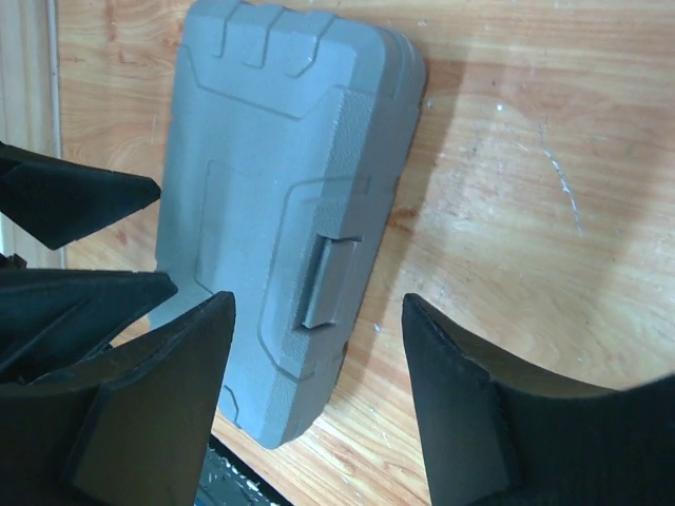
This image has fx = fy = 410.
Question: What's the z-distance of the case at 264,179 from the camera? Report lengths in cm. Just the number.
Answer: 17.2

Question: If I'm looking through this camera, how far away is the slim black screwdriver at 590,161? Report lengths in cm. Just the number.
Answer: No slim black screwdriver visible.

